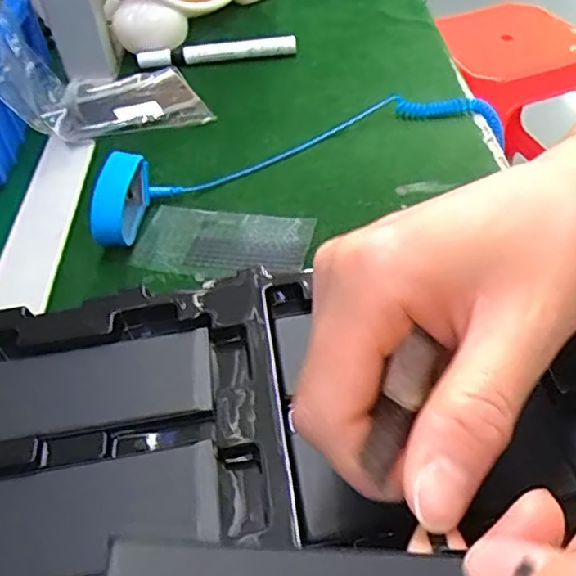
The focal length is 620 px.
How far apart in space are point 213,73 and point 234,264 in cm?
25.0

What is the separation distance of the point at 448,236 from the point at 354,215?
0.798 feet

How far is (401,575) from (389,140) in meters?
0.372

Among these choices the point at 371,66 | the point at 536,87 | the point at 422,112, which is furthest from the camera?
the point at 536,87

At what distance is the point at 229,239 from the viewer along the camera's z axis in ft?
1.270

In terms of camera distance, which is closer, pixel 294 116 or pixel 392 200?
pixel 392 200

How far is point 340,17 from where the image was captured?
0.603 metres

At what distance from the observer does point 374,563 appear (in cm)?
12.7

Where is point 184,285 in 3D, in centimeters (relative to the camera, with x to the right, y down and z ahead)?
(-6.2, -0.2, 37.2)

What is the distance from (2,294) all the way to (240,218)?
6.03 inches

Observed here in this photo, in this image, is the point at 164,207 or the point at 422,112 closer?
the point at 164,207

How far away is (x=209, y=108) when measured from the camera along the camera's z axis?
1.621ft

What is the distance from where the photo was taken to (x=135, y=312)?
28.4cm

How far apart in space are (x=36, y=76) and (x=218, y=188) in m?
0.169

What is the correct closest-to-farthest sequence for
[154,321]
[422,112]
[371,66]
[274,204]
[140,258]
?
[154,321], [140,258], [274,204], [422,112], [371,66]

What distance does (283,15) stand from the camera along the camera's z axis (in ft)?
2.033

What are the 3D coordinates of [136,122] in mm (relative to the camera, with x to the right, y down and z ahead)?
(-116, -127, 473)

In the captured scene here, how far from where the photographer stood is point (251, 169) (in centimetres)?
44.0

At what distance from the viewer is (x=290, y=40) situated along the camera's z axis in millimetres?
548

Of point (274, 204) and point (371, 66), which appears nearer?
point (274, 204)

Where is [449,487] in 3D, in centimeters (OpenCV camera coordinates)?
(3.7, 4.6, 14.2)

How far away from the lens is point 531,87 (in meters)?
1.097

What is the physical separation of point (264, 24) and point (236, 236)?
0.309m
